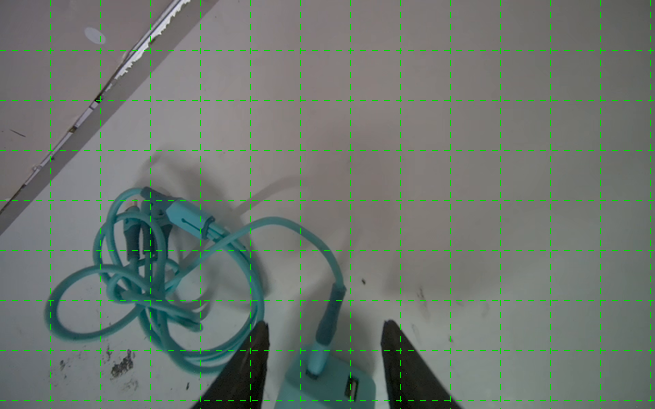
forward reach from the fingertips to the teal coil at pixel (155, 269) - 2.9 cm
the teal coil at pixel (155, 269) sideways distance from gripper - left by 8.6 cm
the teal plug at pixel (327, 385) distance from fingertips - 2.5 cm
